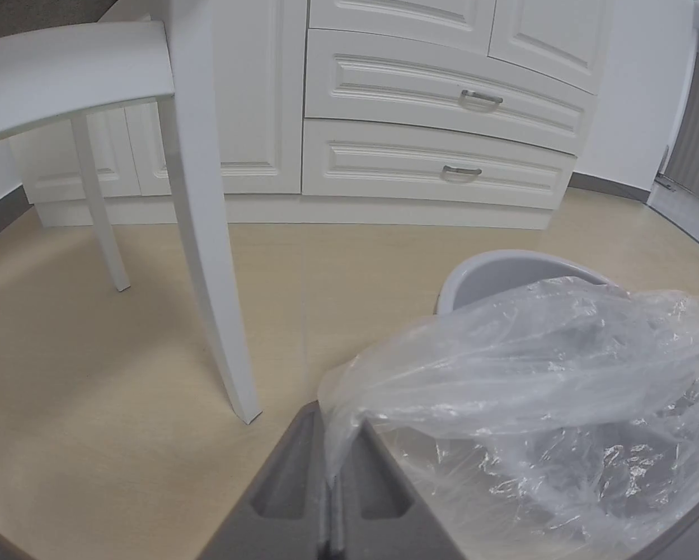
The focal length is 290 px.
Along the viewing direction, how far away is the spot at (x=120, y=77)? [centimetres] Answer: 8.5 cm
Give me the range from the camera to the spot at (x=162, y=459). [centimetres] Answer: 26.7 cm
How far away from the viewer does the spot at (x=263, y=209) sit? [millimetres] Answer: 680 mm
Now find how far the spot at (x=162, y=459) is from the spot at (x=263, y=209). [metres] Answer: 0.566 m
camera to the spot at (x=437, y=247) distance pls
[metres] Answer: 0.698 m
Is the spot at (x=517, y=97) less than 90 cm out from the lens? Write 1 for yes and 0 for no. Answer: 1
